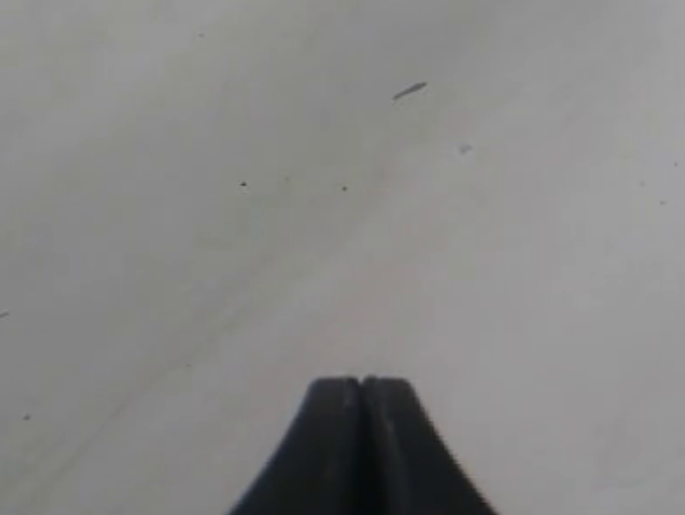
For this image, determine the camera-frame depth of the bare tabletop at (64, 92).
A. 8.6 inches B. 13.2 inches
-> B. 13.2 inches
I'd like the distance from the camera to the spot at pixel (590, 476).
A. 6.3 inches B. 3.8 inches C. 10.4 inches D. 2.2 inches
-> C. 10.4 inches
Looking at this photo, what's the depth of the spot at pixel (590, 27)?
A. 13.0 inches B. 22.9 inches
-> A. 13.0 inches
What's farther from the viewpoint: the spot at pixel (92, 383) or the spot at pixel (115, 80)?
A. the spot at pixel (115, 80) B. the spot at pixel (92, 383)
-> A. the spot at pixel (115, 80)
